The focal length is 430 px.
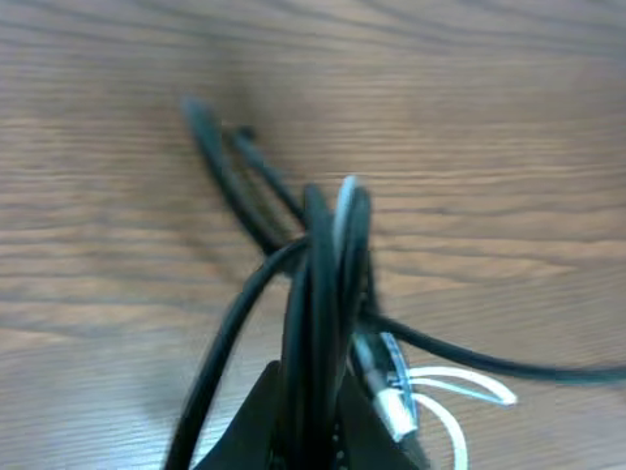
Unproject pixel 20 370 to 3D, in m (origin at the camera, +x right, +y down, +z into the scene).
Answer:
(-0.170, 0.078, 0.241)

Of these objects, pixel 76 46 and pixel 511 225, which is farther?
pixel 511 225

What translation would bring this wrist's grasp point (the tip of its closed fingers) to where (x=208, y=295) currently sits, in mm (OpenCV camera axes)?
(-66, 5, 178)

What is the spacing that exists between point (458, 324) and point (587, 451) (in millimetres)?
144

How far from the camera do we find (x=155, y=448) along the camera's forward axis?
252 mm

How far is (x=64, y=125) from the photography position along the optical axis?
0.268 m

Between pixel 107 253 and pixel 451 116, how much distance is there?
27.5 cm

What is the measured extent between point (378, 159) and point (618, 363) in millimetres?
258

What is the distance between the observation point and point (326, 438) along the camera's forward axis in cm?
7.0

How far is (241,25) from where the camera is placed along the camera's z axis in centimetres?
31.0

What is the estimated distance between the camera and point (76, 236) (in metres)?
0.259

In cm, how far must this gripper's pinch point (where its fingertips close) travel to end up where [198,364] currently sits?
19.0

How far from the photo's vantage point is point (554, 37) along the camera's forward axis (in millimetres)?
385

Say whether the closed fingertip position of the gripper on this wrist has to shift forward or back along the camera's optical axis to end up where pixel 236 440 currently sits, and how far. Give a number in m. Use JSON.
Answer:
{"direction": "back", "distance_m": 0.034}

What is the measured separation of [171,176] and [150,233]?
0.130ft

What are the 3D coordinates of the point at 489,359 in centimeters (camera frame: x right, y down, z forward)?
(13.2, 9.3, 31.6)

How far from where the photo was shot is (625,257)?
36.4 centimetres

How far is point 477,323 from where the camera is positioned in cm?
31.9

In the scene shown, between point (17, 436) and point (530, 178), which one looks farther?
point (530, 178)

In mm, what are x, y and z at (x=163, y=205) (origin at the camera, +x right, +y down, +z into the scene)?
(-98, -19, 276)

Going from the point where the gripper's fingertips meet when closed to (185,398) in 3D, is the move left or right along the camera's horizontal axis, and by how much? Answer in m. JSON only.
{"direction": "left", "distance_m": 0.077}

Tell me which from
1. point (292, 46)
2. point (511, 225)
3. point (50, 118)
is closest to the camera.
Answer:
point (50, 118)

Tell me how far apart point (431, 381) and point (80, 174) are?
0.275 meters

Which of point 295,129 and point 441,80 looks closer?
point 295,129

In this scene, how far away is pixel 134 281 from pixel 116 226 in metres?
0.037

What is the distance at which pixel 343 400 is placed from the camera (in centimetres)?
7.4

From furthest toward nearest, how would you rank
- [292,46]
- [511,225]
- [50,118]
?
[511,225] > [292,46] > [50,118]
